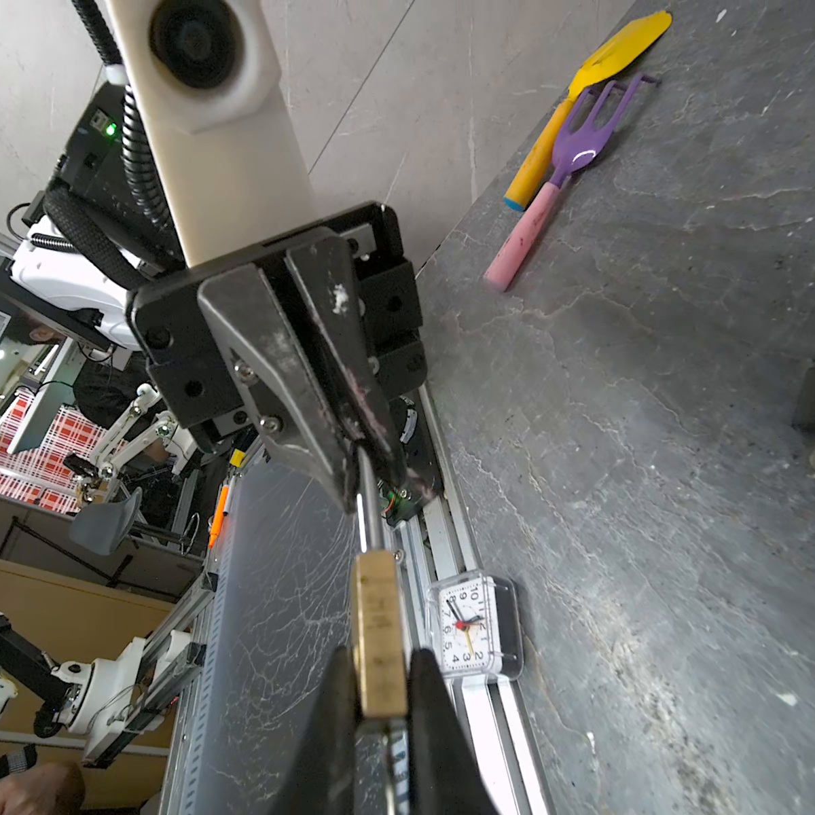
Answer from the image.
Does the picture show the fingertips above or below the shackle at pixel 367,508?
In the picture, the fingertips are below the shackle at pixel 367,508.
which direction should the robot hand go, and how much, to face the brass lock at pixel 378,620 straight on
0.0 cm right and 1.9 cm up should do it.
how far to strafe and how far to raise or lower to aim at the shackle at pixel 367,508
That's 0.2 cm left and 2.4 cm up.
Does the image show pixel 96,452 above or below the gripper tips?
In the image, pixel 96,452 is above the gripper tips.
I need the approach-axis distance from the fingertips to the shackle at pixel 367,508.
About 1.8 cm, forward only.
